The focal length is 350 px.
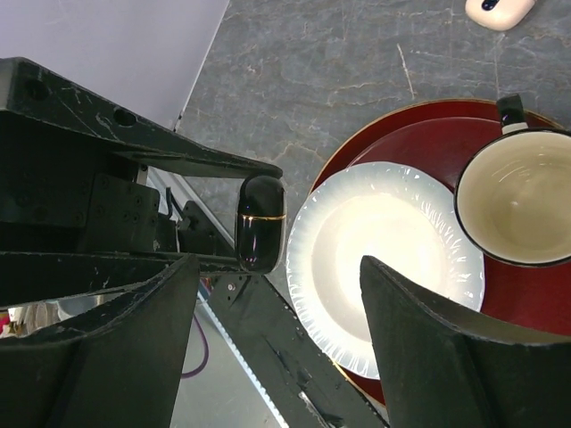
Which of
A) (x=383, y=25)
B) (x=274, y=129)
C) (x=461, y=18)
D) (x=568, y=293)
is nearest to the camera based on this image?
(x=568, y=293)

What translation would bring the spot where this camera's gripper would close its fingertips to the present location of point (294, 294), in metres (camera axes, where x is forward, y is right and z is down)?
(0.249, 0.014, 0.070)

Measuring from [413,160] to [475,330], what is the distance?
12.30 inches

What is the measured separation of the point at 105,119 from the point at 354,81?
0.334 meters

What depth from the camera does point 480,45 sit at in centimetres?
32.6

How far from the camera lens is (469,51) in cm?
33.2

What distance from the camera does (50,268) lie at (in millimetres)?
136

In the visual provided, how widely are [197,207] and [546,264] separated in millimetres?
494

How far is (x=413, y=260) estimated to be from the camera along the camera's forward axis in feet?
1.114

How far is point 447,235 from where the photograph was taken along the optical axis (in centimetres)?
30.1

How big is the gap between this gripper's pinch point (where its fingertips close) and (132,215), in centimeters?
9.7

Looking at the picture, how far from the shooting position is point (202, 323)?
1.885 ft

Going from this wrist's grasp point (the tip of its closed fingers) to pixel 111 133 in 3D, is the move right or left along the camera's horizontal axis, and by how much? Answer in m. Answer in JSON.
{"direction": "left", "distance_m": 0.072}

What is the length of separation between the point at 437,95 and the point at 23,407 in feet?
1.267

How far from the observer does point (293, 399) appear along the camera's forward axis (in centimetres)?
44.1

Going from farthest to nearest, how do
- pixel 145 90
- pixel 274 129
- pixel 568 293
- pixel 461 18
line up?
pixel 145 90 > pixel 274 129 > pixel 461 18 > pixel 568 293

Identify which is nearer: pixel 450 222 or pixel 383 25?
pixel 450 222

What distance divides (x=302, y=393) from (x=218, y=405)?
17.5cm

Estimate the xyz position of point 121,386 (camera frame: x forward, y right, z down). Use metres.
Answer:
(0.076, -0.036, 0.038)

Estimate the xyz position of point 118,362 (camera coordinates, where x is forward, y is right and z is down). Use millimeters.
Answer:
(75, -36, 32)

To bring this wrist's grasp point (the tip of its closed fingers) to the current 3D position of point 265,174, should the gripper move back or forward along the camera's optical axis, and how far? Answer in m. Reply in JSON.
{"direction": "forward", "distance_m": 0.030}

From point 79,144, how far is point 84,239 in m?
0.046

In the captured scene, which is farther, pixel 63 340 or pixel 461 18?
pixel 461 18

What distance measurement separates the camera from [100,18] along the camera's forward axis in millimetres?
557

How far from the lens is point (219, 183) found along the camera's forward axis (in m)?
0.570

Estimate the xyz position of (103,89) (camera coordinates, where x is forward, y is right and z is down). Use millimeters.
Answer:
(622, -324, -225)

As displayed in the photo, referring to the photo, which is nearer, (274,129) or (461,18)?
(461,18)
